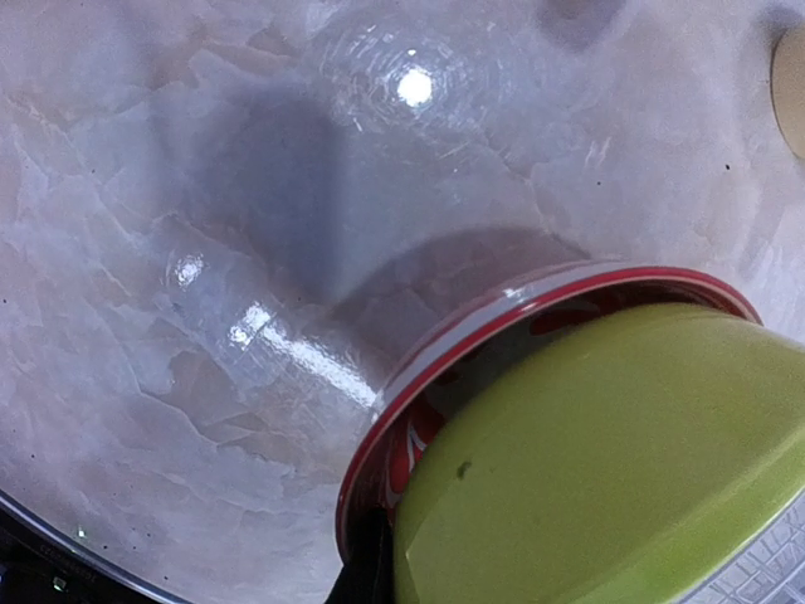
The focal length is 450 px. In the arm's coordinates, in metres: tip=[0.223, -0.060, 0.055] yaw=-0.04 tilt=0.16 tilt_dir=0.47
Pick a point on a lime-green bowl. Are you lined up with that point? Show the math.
Lime-green bowl: at (610, 472)
Spot straight below the gripper: (385, 404)
Error right in the image ≈ 0.024 m
Error up in the image ≈ 0.039 m, after correcting for the viewing angle (in raw pixels, the point is below the landing spot)
Image right, in the arm's axes = (cos(yaw), sin(yaw)) = (cos(-0.04), sin(-0.04)) = (0.999, -0.040)
Image up, in the arm's axes = (-sin(yaw), cos(yaw)) = (0.040, 0.999)
Move = error right × image right + error up × image up = 0.024 × (0.999, -0.040) + 0.039 × (0.040, 0.999) = (0.026, 0.038) m
Goal = tip + move = (0.223, -0.060) + (0.026, 0.038) = (0.249, -0.022) m
Distance to move = √(0.026² + 0.038²) = 0.046 m
Lined up (within 0.02 m)? 0.046 ≥ 0.02, so no
